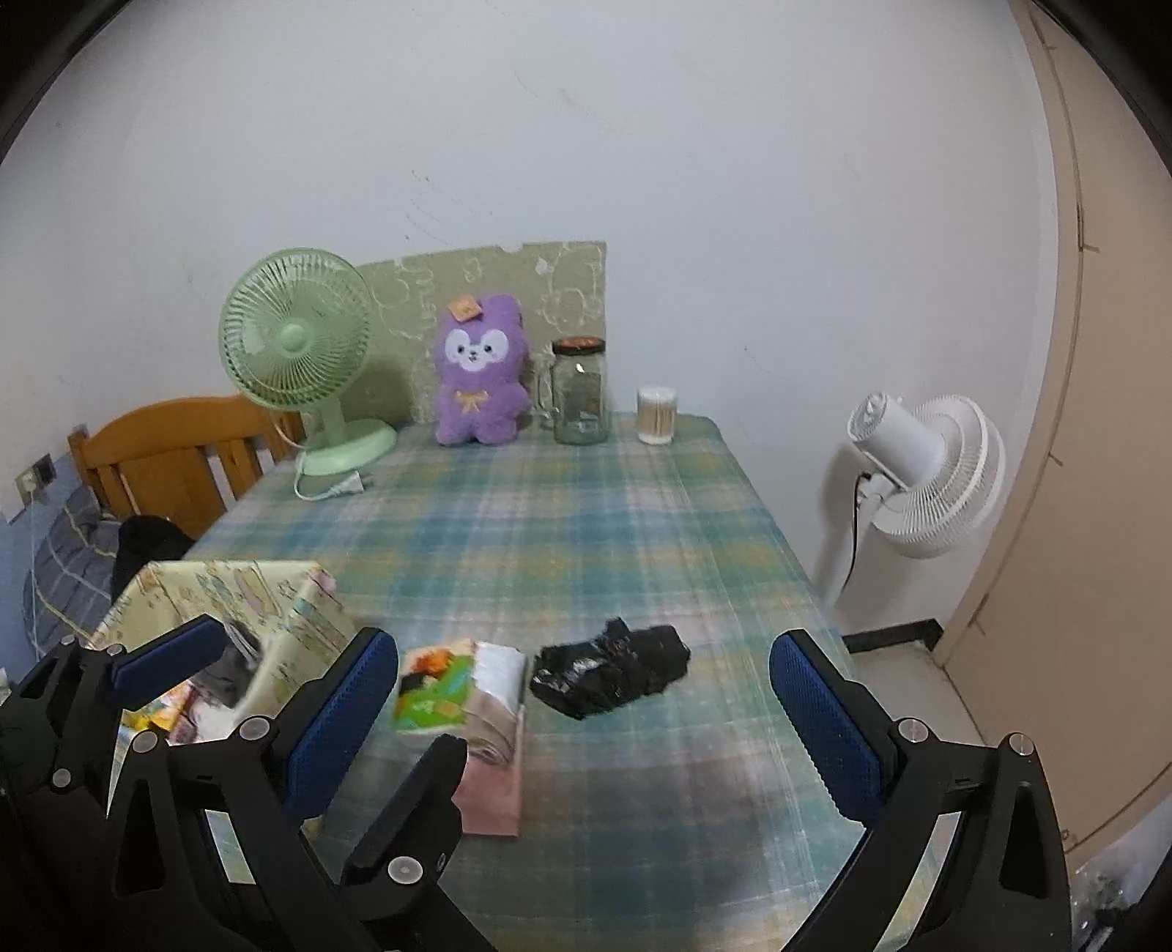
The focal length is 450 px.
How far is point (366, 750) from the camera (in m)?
0.237
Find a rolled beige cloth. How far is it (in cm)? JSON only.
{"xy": [491, 726], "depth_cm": 22.5}
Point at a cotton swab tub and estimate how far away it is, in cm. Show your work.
Position in the image: (656, 414)
Endpoints: (656, 445), (658, 386)
Apparent span = sqrt((658 - 656)**2 + (445 - 386)**2) = 59 px
Physical span ~ 8.2 cm
Distance = focal length * physical span / apparent span = 450 * 8.2 / 59 = 62.5 cm
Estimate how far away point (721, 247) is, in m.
0.579
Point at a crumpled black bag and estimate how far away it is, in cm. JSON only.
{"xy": [612, 667], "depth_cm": 26.5}
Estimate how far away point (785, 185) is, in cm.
51.7
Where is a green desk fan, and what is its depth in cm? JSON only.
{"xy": [301, 352], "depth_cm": 44.8}
